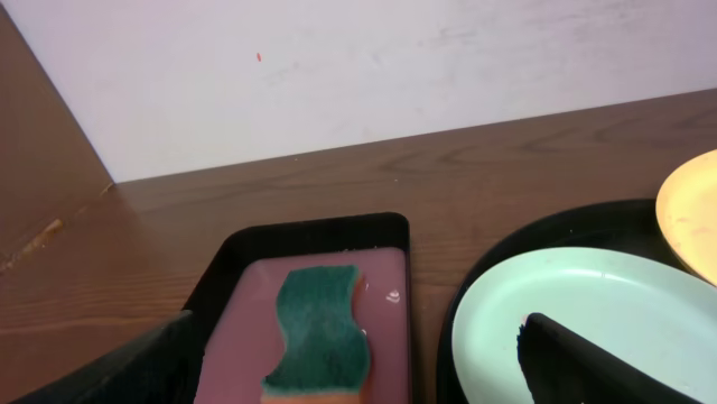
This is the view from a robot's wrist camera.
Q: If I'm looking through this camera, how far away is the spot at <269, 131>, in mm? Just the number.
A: 604
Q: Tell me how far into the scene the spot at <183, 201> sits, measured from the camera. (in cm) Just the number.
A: 56
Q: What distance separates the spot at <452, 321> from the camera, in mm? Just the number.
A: 263
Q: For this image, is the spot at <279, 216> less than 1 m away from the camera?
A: yes
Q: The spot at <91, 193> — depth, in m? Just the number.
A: 0.62
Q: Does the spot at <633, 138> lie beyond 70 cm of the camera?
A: no
